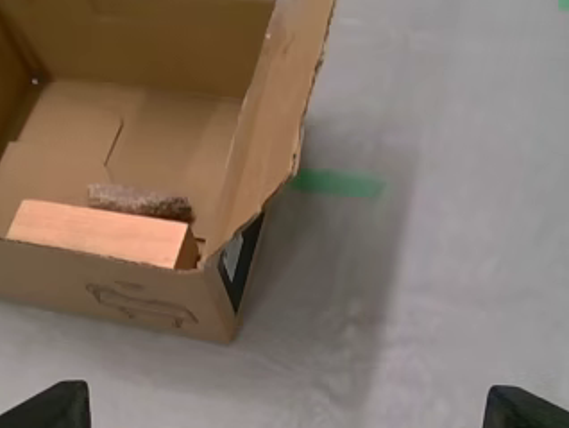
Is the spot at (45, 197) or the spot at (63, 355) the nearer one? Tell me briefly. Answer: The spot at (63, 355), I think.
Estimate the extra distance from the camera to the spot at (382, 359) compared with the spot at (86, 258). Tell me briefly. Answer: 6.1 cm.
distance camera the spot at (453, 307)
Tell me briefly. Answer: 44.4 cm or so.
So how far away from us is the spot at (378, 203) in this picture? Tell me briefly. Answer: Its depth is about 49.1 cm.
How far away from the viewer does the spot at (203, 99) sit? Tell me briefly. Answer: The spot at (203, 99) sits about 55.6 cm away.
